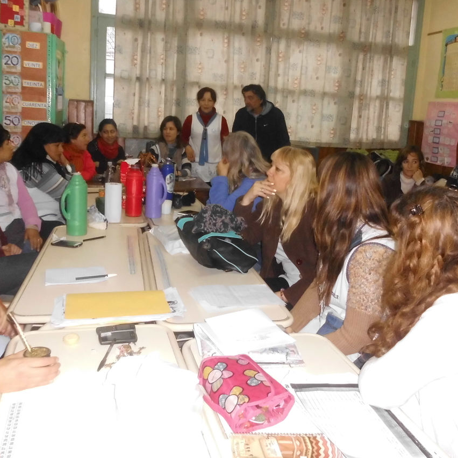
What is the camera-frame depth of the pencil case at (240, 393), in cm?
122.1
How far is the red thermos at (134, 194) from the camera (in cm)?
321.6
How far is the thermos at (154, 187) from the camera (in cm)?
303.9
